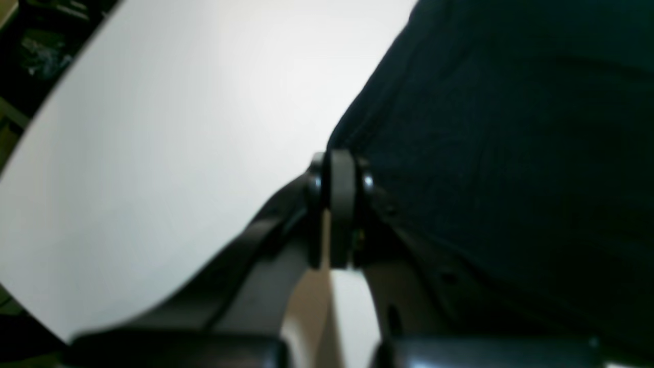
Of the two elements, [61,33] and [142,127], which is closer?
[142,127]

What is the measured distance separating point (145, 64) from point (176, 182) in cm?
9.1

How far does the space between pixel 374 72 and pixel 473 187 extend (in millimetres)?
93

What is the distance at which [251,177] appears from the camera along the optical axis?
0.554 ft

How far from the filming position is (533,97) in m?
0.167

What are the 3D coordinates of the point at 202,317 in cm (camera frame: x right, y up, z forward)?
(-2.3, -2.3, 4.9)

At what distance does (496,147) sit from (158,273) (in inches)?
8.17

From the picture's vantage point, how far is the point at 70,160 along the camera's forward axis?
178 millimetres

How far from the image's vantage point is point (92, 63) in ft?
0.636

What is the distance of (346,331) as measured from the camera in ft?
0.473

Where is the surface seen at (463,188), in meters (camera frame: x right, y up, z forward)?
(0.073, -0.001, 0.155)

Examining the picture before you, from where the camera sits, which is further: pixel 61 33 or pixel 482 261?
pixel 61 33

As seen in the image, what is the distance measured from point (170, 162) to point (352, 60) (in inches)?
5.24

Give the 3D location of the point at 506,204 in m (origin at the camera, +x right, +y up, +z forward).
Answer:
(0.096, -0.010, 0.153)

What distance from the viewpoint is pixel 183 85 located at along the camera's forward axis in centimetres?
18.6

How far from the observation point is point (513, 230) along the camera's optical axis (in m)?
0.149

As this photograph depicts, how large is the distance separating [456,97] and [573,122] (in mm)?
68

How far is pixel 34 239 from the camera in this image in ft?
0.547

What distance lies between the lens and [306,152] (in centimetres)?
17.0

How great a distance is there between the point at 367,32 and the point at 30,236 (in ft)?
0.820
